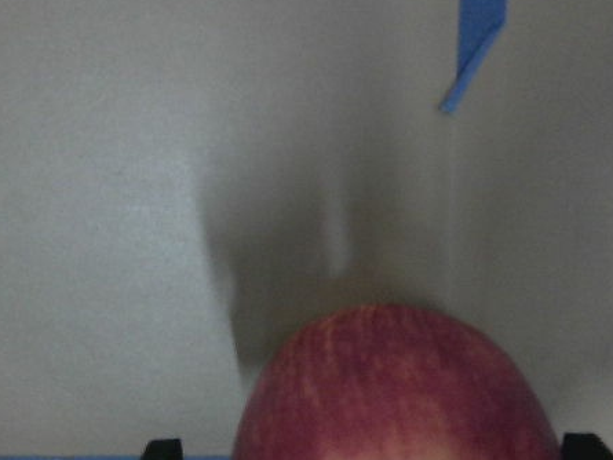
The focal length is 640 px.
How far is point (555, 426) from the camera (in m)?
0.169
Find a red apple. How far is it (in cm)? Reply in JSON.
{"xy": [394, 434], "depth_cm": 12.7}
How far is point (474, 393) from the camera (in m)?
0.135
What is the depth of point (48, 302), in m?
0.167
